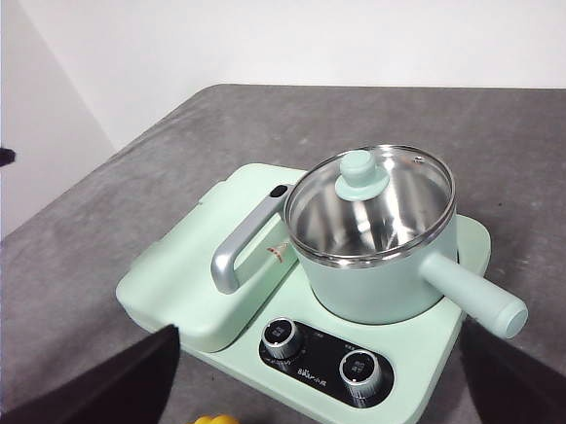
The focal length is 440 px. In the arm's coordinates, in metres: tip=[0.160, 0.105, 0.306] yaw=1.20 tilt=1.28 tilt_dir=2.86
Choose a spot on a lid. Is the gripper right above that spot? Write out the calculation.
Lid: at (373, 203)
Spot straight below the gripper: below the picture
Gap right in the picture ≈ 0.011 m
Gap up in the picture ≈ 0.242 m
Picture right, in the arm's axes = (cos(yaw), sin(yaw)) = (cos(1.20), sin(1.20)) = (0.362, 0.932)
Picture up, in the arm's axes = (-sin(yaw), cos(yaw)) = (-0.932, 0.362)
Move = gap right · picture right + gap up · picture up = 0.011 · (0.362, 0.932) + 0.242 · (-0.932, 0.362) = (-0.222, 0.098) m
New position = tip + move = (0.160, 0.105) + (-0.222, 0.098) = (-0.062, 0.203) m
Distance to move = √((-0.222)² + 0.098²) = 0.243 m
Lined up (within 0.02 m)? 0.243 ≥ 0.02, so no
